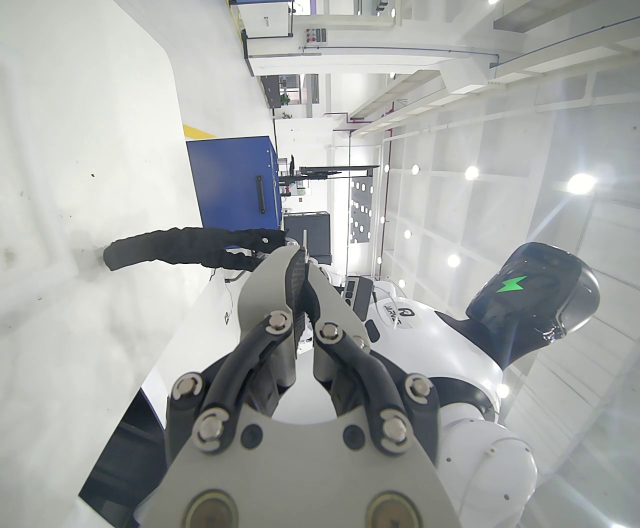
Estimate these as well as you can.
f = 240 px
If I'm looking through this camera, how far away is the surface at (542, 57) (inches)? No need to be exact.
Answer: Somewhere near 116 in.
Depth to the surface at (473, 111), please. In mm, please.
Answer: I'd say 4364 mm.
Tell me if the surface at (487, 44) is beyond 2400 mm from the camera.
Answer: Yes
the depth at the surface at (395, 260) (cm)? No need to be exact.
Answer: It's 675 cm away.
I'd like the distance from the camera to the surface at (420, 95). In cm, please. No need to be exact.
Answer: Somewhere near 523 cm.
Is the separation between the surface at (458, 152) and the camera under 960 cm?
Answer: Yes
